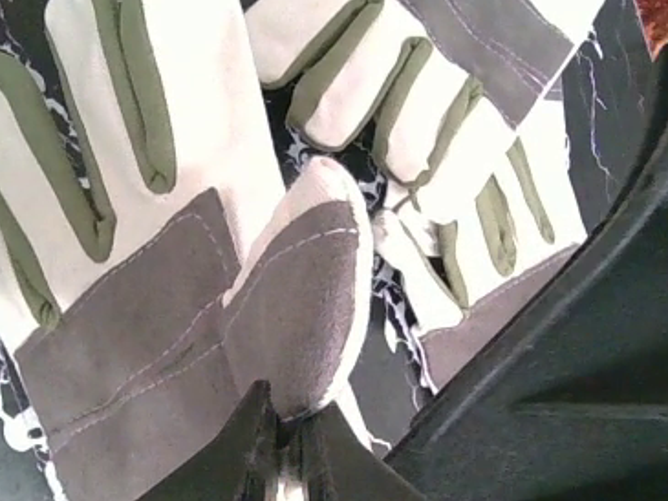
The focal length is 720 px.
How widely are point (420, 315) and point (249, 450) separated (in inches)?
10.12

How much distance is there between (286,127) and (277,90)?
18 millimetres

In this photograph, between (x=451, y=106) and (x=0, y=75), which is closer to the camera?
(x=0, y=75)

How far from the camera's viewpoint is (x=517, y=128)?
0.378 m

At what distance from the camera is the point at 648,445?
125 mm

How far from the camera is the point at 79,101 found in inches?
8.87

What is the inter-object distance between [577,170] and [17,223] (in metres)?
0.326

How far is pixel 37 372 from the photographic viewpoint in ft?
0.780

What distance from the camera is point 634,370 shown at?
0.417 ft

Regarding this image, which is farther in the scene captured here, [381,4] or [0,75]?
[381,4]

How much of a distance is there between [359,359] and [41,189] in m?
0.174

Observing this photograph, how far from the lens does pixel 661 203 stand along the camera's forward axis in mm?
122

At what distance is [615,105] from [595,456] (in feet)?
1.251

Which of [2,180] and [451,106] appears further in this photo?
[451,106]

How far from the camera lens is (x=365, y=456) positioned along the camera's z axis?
10.0 cm

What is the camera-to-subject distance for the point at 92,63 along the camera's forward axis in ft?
0.727

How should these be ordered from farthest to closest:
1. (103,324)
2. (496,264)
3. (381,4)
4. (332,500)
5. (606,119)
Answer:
(606,119) → (496,264) → (381,4) → (103,324) → (332,500)

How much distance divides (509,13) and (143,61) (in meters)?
0.245

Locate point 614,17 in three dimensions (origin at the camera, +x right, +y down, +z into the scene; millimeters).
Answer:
(175, -146, 472)

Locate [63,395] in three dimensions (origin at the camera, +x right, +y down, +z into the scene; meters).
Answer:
(-0.092, 0.049, 0.234)

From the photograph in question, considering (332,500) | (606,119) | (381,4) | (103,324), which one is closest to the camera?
(332,500)

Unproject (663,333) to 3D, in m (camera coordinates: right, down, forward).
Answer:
(0.057, 0.015, 0.126)

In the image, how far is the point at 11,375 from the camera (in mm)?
265
